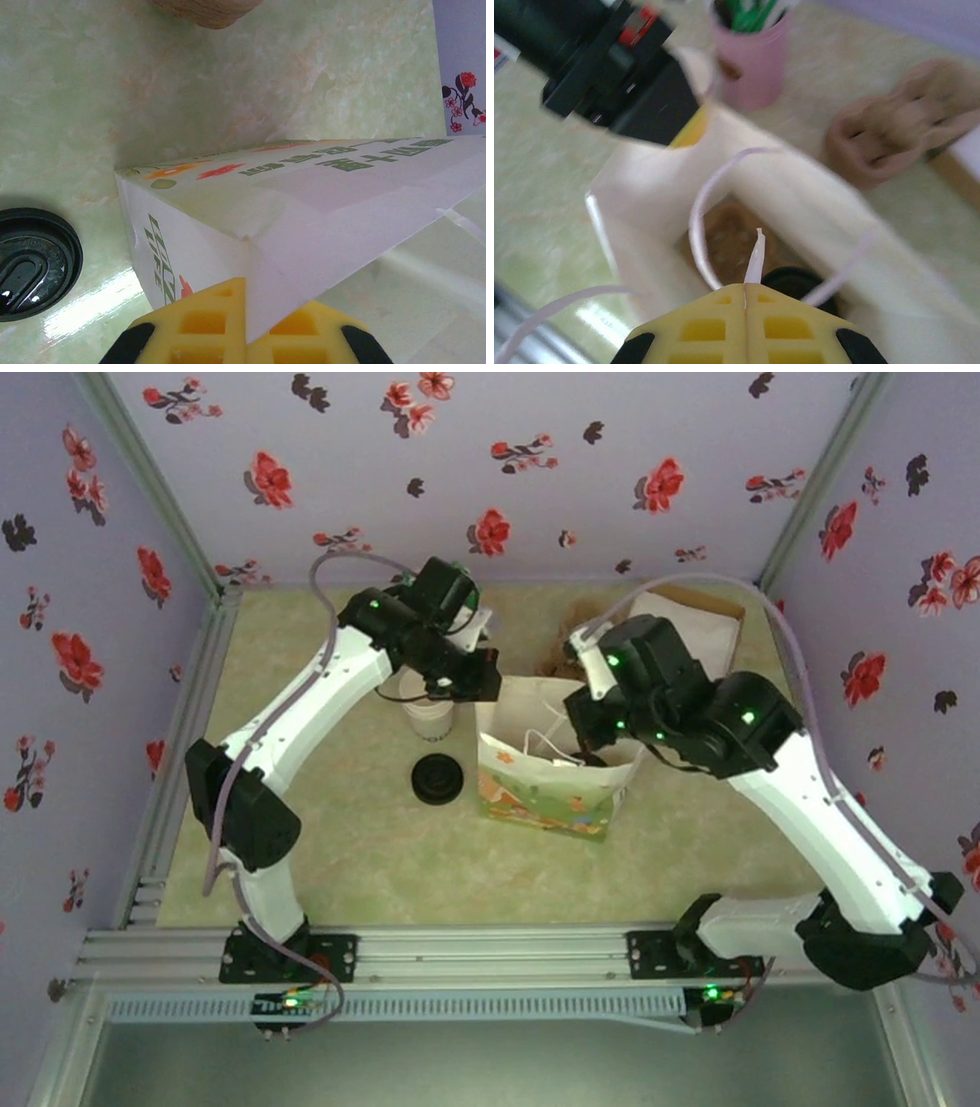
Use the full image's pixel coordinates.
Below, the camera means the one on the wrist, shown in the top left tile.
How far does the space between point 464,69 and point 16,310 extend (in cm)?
72.9

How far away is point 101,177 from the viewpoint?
0.911 ft

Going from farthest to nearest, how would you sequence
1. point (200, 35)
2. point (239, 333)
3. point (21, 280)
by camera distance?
point (200, 35), point (21, 280), point (239, 333)

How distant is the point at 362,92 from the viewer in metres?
0.440

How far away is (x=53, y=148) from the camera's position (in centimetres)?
25.6

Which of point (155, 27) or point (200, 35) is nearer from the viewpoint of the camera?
point (155, 27)

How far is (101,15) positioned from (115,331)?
303mm

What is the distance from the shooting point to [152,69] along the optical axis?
28.9 centimetres

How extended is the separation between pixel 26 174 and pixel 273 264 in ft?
0.846

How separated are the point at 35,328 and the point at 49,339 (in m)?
0.017

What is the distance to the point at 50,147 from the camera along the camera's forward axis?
10.03 inches

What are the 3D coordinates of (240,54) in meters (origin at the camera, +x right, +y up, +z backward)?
(-0.003, 0.142, -0.333)

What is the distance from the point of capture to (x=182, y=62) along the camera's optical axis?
30.3cm

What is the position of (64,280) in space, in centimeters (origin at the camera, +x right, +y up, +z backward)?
(-15.1, -8.3, -24.9)

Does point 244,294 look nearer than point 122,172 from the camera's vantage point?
Yes

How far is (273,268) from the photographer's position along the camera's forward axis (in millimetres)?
75

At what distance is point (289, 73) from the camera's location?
1.215 ft
